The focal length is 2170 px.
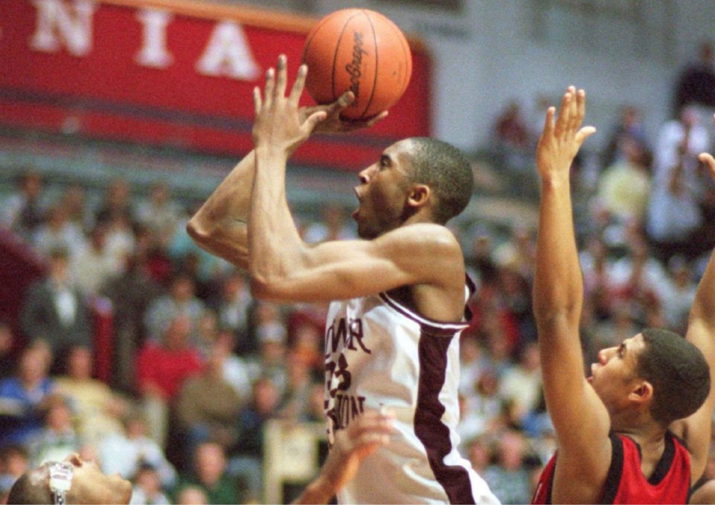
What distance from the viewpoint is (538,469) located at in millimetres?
16414

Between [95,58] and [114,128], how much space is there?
0.85m

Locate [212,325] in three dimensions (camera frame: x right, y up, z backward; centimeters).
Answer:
(-121, -62, -1819)

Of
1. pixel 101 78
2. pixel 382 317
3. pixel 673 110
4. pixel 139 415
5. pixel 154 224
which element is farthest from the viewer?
pixel 673 110

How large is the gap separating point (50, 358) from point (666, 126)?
16.2 meters

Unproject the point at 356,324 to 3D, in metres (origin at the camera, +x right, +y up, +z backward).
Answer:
(0.00, -0.21, -6.27)

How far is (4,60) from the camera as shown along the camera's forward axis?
2399 cm

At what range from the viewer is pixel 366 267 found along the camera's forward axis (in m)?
5.96

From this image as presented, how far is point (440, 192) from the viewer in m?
6.47

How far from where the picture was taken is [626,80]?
114 ft

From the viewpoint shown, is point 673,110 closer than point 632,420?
No

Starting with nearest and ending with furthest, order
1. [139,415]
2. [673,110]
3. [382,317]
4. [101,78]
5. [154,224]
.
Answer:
[382,317], [139,415], [154,224], [101,78], [673,110]

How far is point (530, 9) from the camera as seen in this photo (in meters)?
34.0

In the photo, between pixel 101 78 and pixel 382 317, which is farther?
pixel 101 78

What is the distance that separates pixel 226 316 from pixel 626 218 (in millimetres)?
8797

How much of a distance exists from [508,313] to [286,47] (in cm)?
589

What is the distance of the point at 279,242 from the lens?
5.92m

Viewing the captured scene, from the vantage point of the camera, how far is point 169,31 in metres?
25.4

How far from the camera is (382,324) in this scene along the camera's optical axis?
614cm

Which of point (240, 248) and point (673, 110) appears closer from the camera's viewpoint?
point (240, 248)

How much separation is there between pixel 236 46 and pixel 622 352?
1960cm

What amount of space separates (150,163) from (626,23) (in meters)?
12.4

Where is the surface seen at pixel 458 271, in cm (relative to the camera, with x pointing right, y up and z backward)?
(29, -5, -623)
